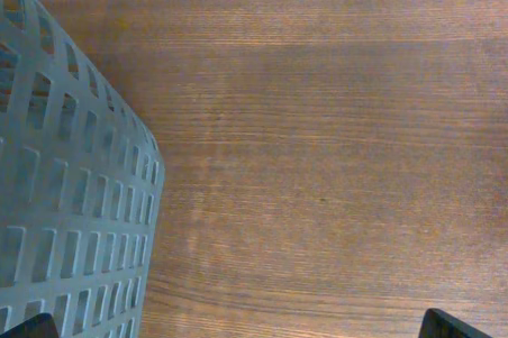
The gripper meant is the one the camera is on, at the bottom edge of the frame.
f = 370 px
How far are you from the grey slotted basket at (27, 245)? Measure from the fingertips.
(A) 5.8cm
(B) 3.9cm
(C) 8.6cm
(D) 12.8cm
D

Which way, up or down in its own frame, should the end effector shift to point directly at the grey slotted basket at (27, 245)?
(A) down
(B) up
A

